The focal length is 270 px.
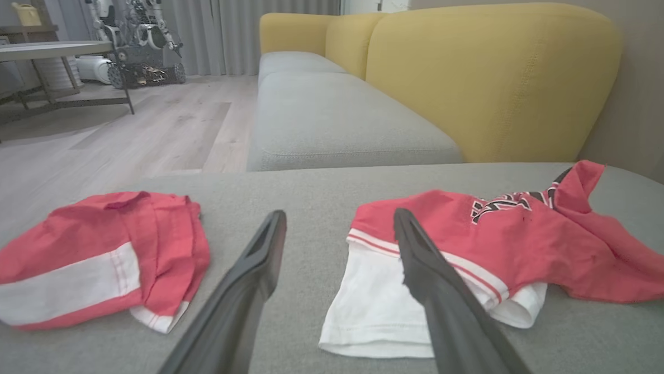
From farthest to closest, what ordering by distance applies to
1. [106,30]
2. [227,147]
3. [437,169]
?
[106,30] → [227,147] → [437,169]

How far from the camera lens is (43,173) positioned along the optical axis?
1.165 m

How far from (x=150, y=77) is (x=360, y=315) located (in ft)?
10.851

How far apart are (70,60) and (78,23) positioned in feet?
2.414

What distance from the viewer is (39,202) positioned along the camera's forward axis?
0.985m

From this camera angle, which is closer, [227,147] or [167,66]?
[227,147]

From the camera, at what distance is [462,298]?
0.064 metres

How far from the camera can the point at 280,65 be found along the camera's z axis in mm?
1802

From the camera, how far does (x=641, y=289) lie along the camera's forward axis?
24.4 centimetres

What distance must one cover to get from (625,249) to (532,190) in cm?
18.3

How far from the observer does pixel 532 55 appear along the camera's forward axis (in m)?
0.588

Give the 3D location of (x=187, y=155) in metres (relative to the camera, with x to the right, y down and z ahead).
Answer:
(-0.723, -0.158, 1.378)

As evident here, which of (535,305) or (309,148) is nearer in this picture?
(535,305)

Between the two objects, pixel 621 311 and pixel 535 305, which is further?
pixel 621 311

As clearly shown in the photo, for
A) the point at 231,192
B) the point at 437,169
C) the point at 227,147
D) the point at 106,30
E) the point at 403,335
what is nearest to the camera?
the point at 403,335

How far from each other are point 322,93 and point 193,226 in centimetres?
84.3

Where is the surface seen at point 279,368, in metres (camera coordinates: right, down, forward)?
(-0.039, 0.134, 0.197)

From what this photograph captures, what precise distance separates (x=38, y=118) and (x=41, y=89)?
0.505 meters

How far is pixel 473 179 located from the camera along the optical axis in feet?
1.483

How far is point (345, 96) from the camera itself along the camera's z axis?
39.86 inches

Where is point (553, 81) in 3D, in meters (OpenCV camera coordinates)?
(0.502, -0.240, 0.598)

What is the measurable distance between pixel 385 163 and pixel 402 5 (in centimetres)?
159.5

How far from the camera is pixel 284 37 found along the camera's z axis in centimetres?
262.2
